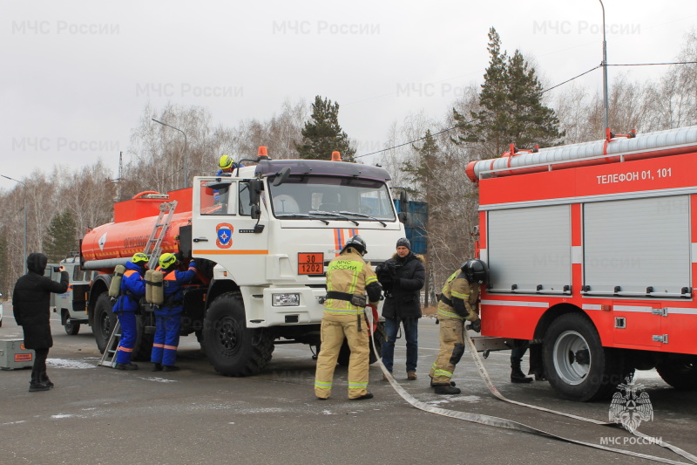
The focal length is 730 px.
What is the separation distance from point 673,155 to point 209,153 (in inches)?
1889

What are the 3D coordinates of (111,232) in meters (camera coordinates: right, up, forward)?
(-4.52, 0.00, 13.82)

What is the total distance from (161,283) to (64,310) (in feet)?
30.6

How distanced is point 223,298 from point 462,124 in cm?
2343

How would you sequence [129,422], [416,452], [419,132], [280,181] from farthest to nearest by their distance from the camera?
1. [419,132]
2. [280,181]
3. [129,422]
4. [416,452]

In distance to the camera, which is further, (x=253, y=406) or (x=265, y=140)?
(x=265, y=140)

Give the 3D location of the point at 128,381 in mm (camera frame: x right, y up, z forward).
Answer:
(-3020, -2046, 9977)

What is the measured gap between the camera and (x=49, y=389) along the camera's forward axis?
30.5ft

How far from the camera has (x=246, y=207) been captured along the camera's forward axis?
9891mm

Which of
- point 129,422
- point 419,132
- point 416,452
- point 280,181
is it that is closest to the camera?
point 416,452

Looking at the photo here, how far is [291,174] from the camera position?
9953 mm

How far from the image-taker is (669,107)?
3900 cm

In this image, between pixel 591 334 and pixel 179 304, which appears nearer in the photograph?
pixel 591 334

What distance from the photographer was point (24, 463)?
5559mm

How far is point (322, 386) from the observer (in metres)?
8.18

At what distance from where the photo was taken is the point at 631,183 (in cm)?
723

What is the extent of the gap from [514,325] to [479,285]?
0.67 m

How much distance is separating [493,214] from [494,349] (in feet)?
5.46

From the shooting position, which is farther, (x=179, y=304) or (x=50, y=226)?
(x=50, y=226)

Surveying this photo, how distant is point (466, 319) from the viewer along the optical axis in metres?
8.62

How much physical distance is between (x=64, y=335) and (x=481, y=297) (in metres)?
13.5

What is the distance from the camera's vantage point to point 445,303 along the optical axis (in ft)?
28.4

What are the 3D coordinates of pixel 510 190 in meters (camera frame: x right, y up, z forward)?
(1.89, 0.49, 8.48)
